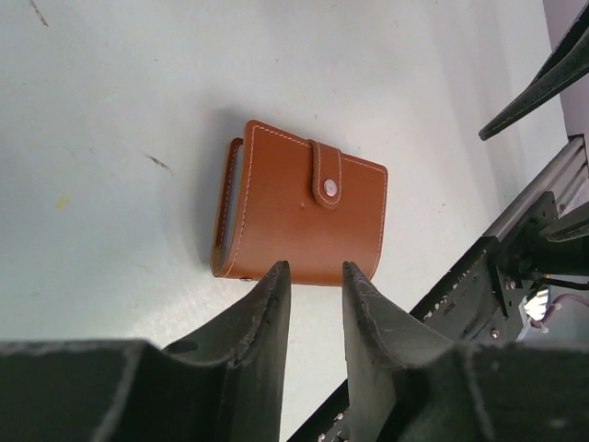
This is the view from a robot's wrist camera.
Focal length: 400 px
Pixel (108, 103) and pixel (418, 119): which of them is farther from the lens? Pixel (418, 119)
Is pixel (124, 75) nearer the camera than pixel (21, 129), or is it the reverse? Pixel (21, 129)
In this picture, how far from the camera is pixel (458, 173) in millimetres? 362mm
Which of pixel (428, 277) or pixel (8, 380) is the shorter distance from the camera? Pixel (8, 380)
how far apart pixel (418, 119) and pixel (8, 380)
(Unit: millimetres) 331mm
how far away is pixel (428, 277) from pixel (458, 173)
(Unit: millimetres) 109mm
